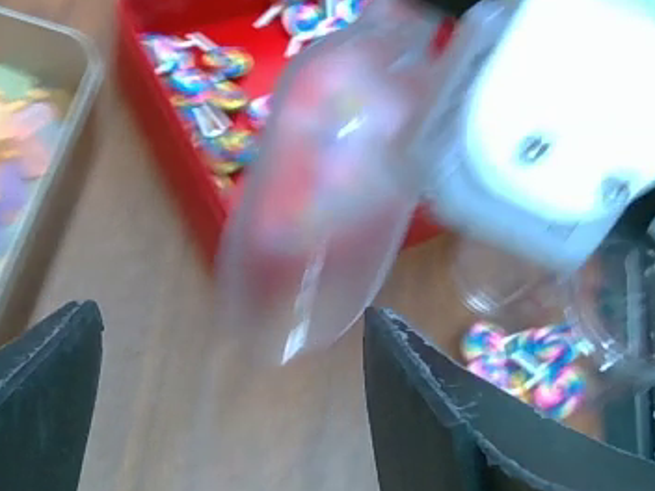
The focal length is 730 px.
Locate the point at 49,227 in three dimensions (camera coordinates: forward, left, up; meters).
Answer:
(0.354, 0.140, 0.009)

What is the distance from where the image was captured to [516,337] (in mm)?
403

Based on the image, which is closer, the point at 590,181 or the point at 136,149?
the point at 590,181

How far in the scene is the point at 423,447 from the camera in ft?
0.325

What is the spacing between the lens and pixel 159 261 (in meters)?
0.376

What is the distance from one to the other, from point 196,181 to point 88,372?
22.3cm

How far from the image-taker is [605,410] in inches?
16.42

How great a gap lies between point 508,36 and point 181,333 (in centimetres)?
27.1

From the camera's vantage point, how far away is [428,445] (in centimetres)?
9.5

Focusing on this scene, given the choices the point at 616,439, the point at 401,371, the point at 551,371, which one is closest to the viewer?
the point at 401,371

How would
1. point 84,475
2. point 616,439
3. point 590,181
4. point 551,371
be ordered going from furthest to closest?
point 616,439 → point 551,371 → point 84,475 → point 590,181

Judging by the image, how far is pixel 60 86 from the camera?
388 millimetres

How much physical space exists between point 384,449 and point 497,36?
76 millimetres

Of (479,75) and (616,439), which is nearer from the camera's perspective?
(479,75)

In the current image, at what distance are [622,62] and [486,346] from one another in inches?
11.27

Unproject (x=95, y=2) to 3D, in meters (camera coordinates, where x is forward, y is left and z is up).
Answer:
(0.436, 0.145, 0.152)

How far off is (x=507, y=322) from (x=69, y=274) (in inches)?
9.48

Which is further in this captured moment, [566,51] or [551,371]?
[551,371]

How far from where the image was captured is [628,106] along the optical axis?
0.130m

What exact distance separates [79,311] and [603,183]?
0.325ft

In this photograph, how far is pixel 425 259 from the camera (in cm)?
42.5

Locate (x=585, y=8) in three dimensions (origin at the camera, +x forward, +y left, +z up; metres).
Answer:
(0.129, -0.045, 0.042)

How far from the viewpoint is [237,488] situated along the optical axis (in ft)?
1.115
